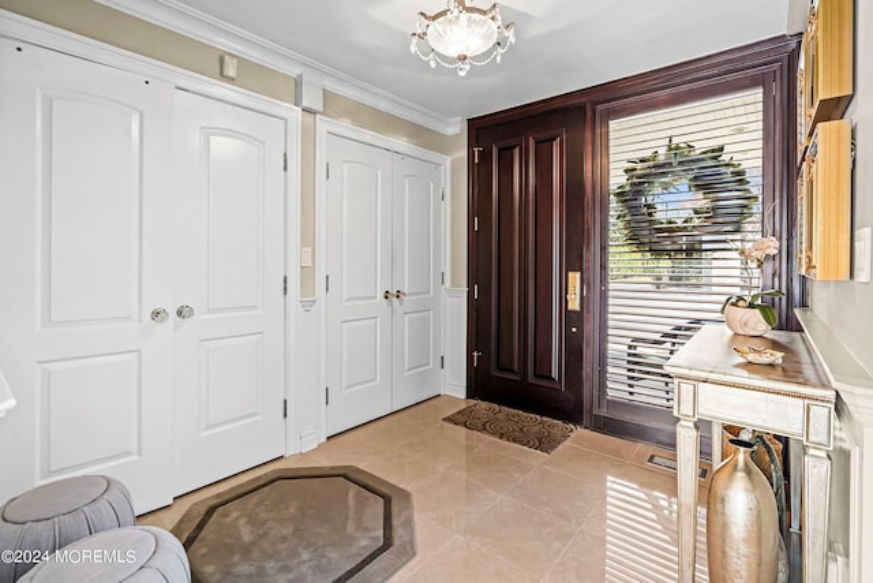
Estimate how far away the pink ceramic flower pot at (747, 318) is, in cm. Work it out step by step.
Opposite edges: (724, 320), (772, 326)
Real span ~ 21.7 cm
Span in pixels = sqrt((772 - 724)**2 + (326 - 320)**2) = 48 px
Focal length ~ 440 px
Distance = focal length * real span / span in pixels = 440 * 21.7 / 48 = 198.9 cm
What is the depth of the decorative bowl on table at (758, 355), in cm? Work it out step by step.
Opposite edges: (734, 351), (784, 354)
Real span ~ 17.1 cm
Span in pixels = sqrt((784 - 734)**2 + (354 - 351)**2) = 50 px
Distance = focal length * real span / span in pixels = 440 * 17.1 / 50 = 150.5 cm
